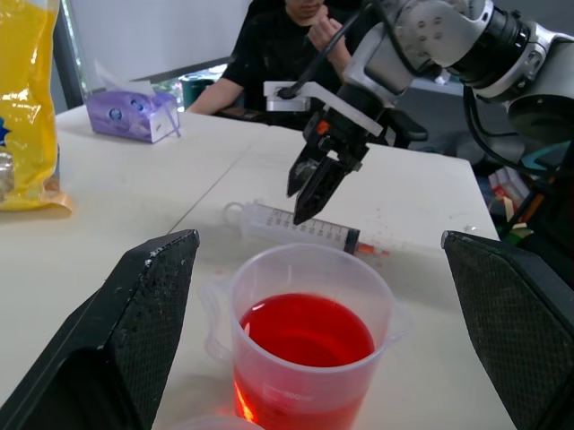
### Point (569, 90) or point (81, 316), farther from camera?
point (569, 90)

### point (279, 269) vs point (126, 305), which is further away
point (279, 269)

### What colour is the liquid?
The liquid is bright red.

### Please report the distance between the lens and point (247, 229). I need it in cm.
39.4

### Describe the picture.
Between two dark gripper fingers is a translucent cup of red liquid on a white table, with a large syringe, a purple tissue pack, a yellow bag, another robot arm and a seated person beyond it.

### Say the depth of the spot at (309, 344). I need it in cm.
22.8

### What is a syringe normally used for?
A syringe is normally used to draw up and dispense measured amounts of liquid.

